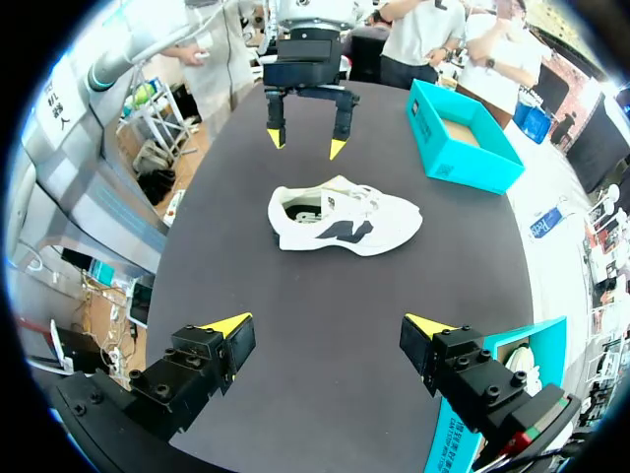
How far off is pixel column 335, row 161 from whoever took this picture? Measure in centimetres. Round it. About 50 centimetres from the camera.
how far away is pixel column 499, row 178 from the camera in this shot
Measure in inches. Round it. The depth is 17 inches.
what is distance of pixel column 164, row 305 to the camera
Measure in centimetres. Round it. It's 33 centimetres away.
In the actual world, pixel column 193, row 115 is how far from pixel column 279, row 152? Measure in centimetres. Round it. I get 246 centimetres.
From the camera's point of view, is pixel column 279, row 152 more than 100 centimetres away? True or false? false
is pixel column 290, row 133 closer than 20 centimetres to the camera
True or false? false
